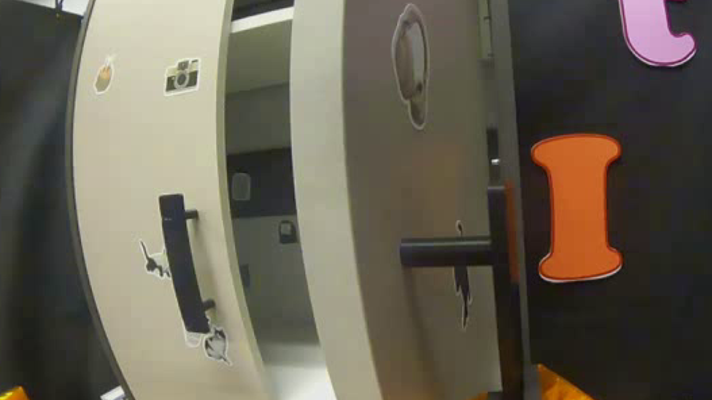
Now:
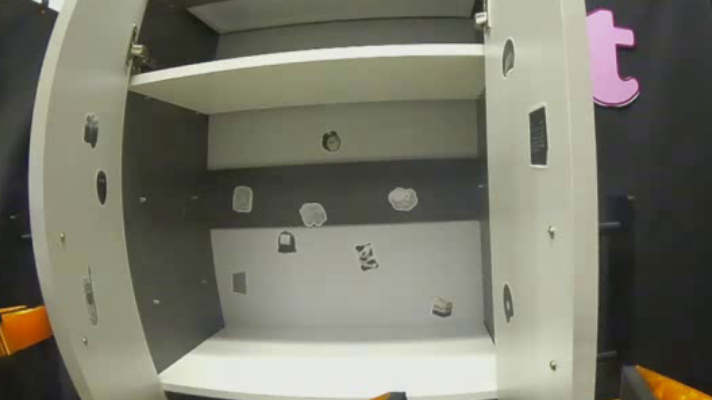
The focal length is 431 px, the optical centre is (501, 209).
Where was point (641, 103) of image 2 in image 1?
[698, 62]
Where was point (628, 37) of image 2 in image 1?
out of view
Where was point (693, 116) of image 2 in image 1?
out of view
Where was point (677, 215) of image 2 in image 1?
out of view
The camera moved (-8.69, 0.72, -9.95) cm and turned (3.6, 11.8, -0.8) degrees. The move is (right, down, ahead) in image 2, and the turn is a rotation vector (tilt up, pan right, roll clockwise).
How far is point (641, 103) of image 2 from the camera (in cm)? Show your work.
In image 1: (698, 62)
Lens distortion: too large to triangulate
Estimated depth: about 88.0 cm
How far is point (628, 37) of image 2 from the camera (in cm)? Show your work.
In image 1: out of view, so can't triangulate
Estimated depth: about 86.8 cm
